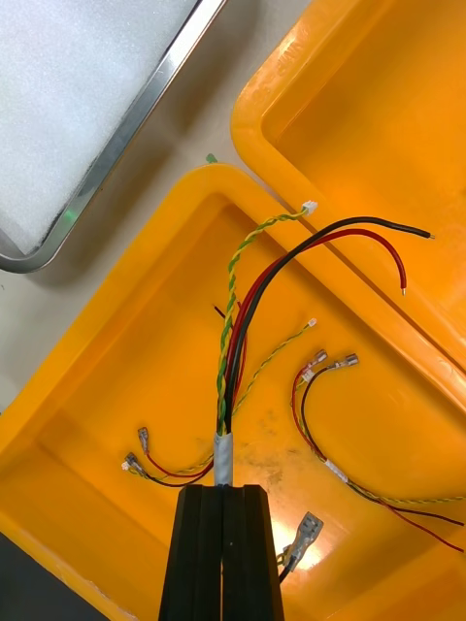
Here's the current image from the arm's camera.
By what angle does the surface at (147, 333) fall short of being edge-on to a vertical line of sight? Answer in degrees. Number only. 87
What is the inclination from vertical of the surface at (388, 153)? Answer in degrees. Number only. 88
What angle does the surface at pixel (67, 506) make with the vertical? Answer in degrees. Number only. 2
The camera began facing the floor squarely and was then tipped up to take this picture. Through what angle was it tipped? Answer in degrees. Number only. 17
